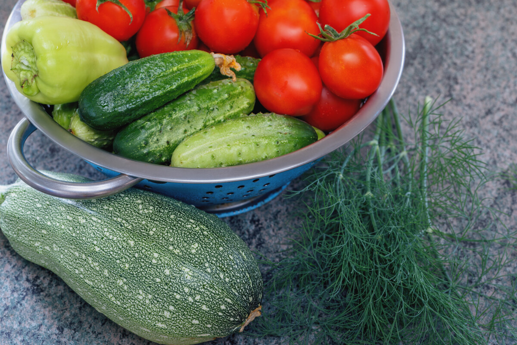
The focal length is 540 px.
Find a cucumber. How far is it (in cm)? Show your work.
Position in the image: (243, 141)
Edges: (172, 155), (313, 129)
Span in pixels = √((313 - 172)² + (155 - 129)²) = 143 px
Physical span ≈ 9.6 cm
Distance from the camera = focal length × physical span / span in pixels = 540 × 9.6 / 143 = 36.3 cm
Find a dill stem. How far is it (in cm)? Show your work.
Position in the image: (425, 157)
Edges: (426, 96), (426, 230)
Span in pixels = 230 - 96 = 134 px
Physical span ≈ 10.9 cm
Distance from the camera = focal length × physical span / span in pixels = 540 × 10.9 / 134 = 43.9 cm
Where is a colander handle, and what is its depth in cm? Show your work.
Position in the image: (54, 183)
Edges: (7, 151), (119, 191)
Span in pixels = √((119 - 7)² + (191 - 151)²) = 119 px
Physical span ≈ 7.5 cm
Distance from the camera = focal length × physical span / span in pixels = 540 × 7.5 / 119 = 34.0 cm
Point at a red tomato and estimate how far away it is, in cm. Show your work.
Position in the image: (331, 109)
Edges: (305, 121), (359, 99)
Span in pixels = √((359 - 305)² + (121 - 99)²) = 58 px
Physical span ≈ 4.3 cm
Distance from the camera = focal length × physical span / span in pixels = 540 × 4.3 / 58 = 40.0 cm
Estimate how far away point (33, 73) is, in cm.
34.9
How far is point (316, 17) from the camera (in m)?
0.402
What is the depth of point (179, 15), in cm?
39.5
